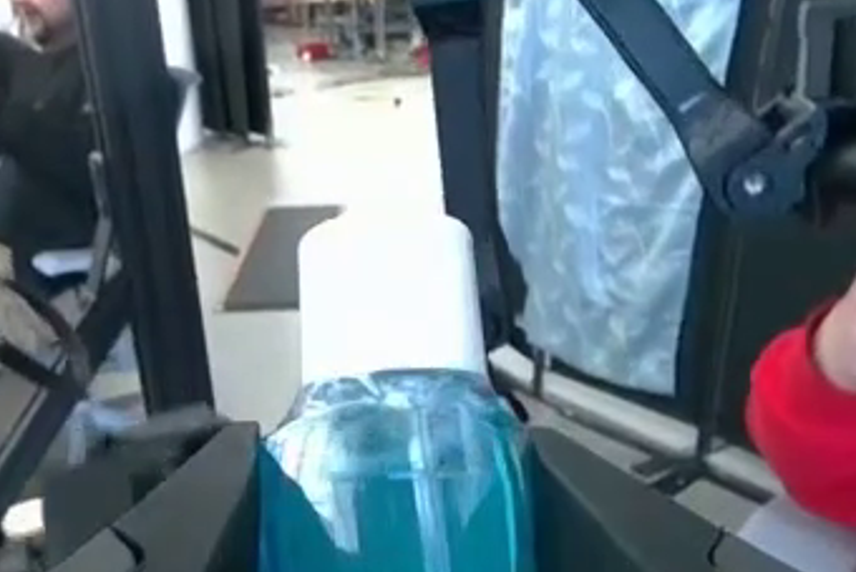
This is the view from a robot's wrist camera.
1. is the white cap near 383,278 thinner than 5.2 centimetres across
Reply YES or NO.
YES
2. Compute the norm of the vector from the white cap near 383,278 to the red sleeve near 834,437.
50.8 centimetres
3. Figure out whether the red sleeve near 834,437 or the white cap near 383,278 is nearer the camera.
the white cap
